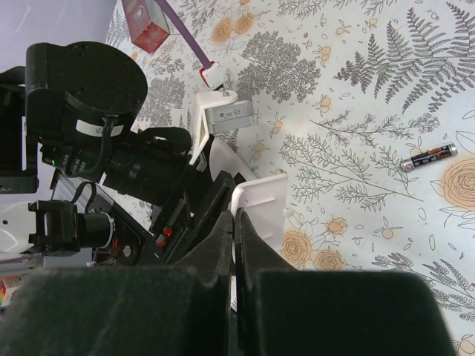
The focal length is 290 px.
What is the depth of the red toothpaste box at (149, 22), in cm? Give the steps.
Physical span ≈ 6.5 cm
Opposite edges: (129, 28), (165, 19)
Apparent span = √((165 − 129)² + (28 − 19)²) = 37 px
Depth = focal length × physical span / apparent span = 290 × 6.5 / 37 = 50.9 cm
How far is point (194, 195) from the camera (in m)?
0.288
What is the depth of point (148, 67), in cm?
53.9
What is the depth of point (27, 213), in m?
0.413
